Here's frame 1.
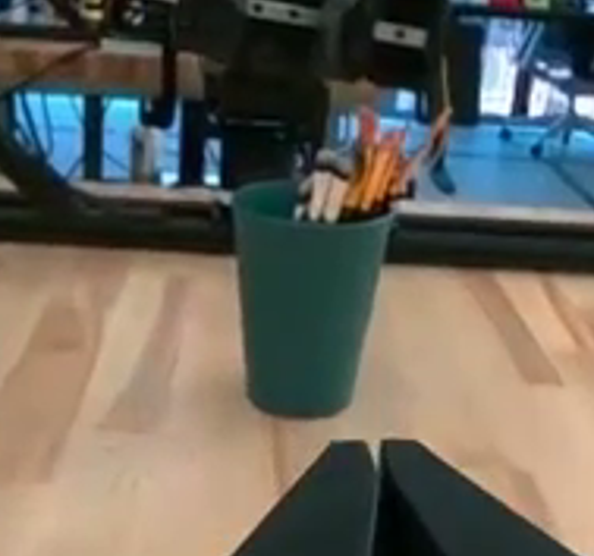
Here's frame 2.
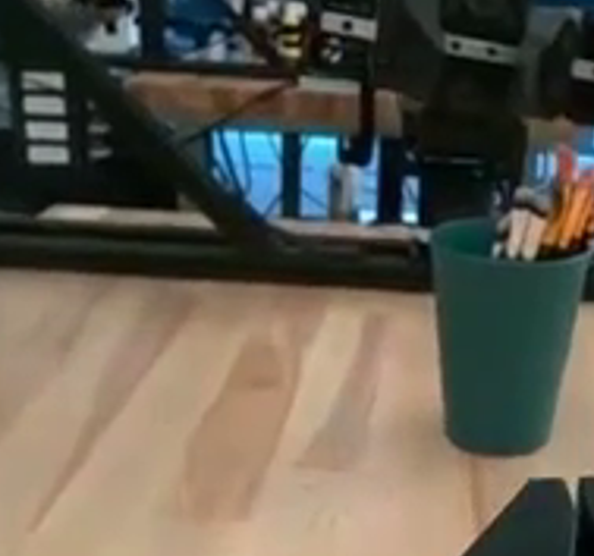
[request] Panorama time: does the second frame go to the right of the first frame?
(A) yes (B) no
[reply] B
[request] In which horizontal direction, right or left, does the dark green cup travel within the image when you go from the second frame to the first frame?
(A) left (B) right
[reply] A
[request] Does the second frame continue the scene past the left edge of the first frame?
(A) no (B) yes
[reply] B
